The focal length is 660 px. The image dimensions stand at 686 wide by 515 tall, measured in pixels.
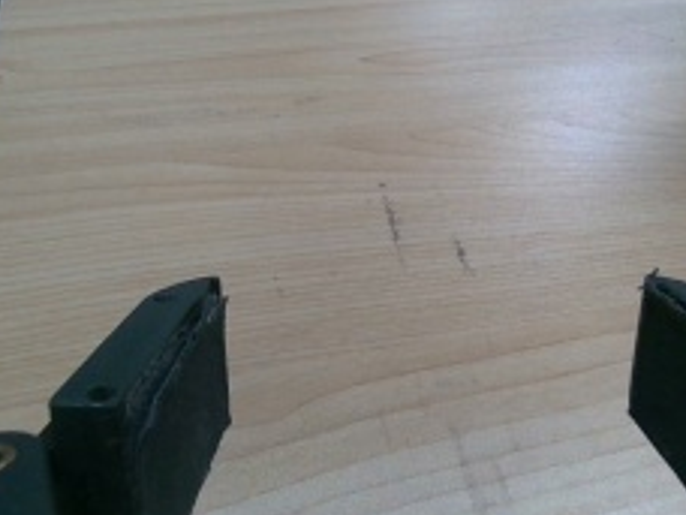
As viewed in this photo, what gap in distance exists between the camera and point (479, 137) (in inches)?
10.62

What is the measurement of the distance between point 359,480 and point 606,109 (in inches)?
7.86

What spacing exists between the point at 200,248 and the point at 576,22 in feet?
0.748

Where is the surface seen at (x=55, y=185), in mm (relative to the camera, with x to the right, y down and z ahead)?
(-106, -26, 246)

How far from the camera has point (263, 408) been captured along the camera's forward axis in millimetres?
187

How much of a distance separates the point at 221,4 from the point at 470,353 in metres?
0.227

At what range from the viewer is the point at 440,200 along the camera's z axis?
245mm

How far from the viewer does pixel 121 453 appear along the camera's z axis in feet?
0.225

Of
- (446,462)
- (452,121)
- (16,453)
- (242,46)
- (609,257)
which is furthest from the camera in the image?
(242,46)

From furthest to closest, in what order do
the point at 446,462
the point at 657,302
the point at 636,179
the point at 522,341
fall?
the point at 636,179
the point at 522,341
the point at 446,462
the point at 657,302

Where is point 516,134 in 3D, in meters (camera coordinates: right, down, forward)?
(0.072, -0.051, 0.271)

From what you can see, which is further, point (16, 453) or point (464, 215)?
point (464, 215)

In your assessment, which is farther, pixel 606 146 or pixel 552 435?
pixel 606 146

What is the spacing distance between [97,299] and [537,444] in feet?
0.468

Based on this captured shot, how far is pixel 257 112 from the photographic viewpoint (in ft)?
0.906

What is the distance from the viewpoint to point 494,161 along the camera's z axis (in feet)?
0.852

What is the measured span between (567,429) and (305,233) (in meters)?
0.108

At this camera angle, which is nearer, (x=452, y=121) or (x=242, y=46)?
(x=452, y=121)

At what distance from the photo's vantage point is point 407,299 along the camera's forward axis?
0.703ft

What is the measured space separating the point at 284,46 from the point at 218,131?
0.066 metres

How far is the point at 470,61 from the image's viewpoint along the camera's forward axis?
30.5 cm

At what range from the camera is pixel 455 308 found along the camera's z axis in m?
0.212

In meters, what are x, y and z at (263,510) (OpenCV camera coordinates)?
(-0.021, 0.066, 0.168)
